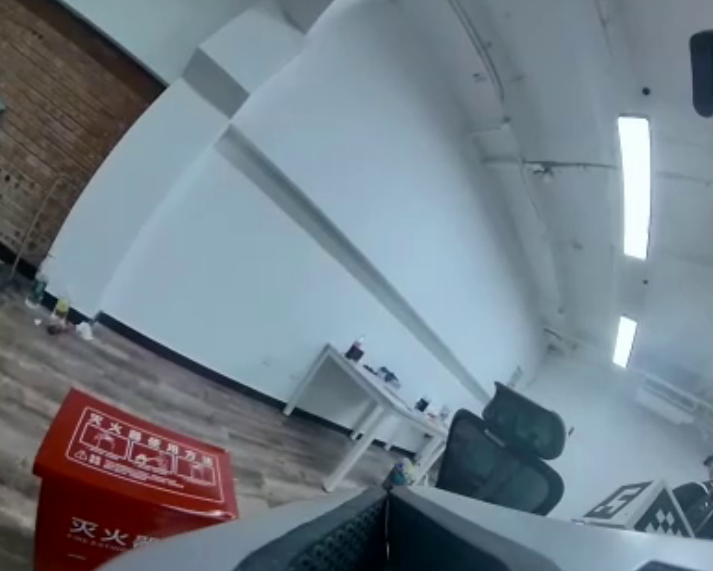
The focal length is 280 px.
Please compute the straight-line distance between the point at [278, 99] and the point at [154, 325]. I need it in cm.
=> Best guess: 166.5 cm.
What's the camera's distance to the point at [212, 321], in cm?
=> It's 190.5 cm away.
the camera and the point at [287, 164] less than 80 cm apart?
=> No.
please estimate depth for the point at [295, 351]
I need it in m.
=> The camera is 2.274 m from the point at [295, 351].
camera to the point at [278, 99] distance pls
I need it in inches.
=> 66.8 in, roughly.
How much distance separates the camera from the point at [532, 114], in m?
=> Somewhere near 2.060 m.
